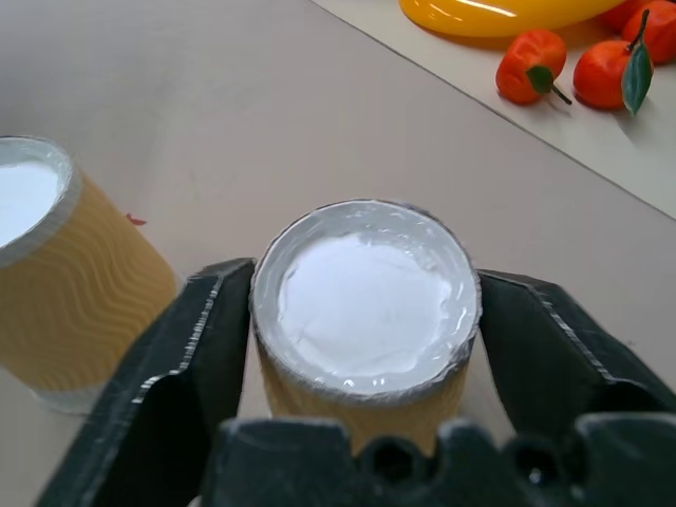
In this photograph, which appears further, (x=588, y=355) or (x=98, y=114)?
(x=98, y=114)

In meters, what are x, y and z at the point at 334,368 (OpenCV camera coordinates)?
(0.000, 0.023, 0.081)

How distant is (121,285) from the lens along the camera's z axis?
146 millimetres

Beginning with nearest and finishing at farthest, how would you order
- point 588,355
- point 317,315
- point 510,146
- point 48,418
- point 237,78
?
point 588,355 → point 317,315 → point 48,418 → point 510,146 → point 237,78

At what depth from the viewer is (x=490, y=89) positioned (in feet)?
0.92

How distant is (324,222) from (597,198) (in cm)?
18.3

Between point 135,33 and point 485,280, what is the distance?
0.38m

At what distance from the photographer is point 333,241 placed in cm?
10.2

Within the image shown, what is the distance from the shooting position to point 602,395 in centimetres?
6.0

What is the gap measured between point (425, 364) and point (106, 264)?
11.0 centimetres

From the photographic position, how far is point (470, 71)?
29.7 cm

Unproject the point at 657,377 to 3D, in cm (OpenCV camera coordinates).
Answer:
(4.8, 1.9, 6.1)

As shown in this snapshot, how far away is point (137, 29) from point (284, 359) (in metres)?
0.38

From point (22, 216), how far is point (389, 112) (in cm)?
21.5

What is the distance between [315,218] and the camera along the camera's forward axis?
0.10 meters

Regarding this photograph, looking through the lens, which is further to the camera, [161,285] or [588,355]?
[161,285]

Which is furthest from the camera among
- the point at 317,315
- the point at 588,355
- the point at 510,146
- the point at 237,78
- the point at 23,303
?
the point at 237,78

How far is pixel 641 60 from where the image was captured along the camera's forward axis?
0.783ft

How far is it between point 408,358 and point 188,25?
37.6 cm

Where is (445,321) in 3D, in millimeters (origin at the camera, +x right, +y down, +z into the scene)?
(24, 15, 87)

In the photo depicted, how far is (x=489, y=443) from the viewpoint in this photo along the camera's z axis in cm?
5.5

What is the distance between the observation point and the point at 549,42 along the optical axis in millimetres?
248
